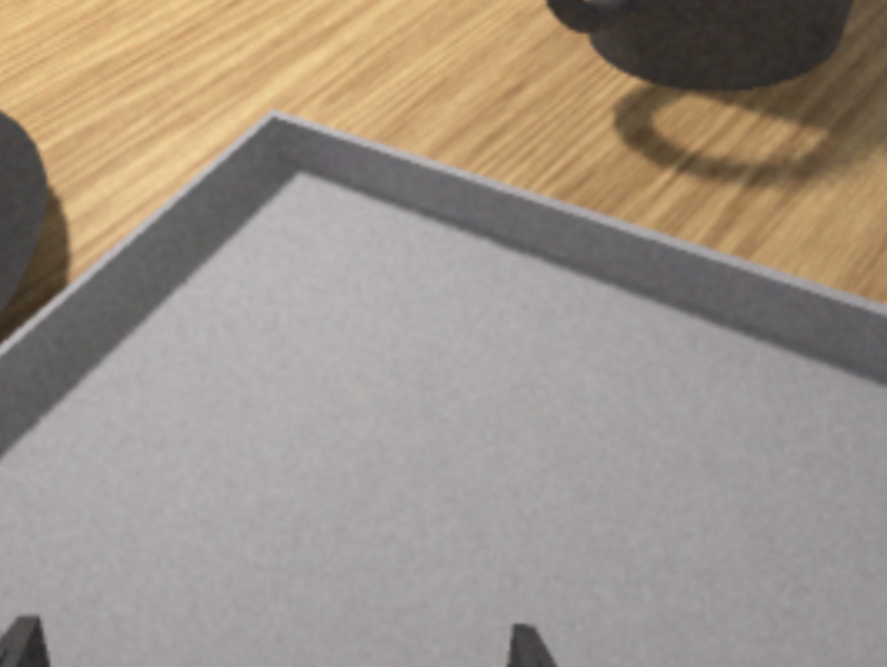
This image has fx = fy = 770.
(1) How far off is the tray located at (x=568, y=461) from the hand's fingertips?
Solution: 8.7 cm.
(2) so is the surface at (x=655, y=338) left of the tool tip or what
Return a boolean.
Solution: False
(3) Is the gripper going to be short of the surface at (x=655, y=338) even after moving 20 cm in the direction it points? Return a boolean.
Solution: False
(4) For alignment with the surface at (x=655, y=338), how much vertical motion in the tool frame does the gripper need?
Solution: 0.2 cm up.
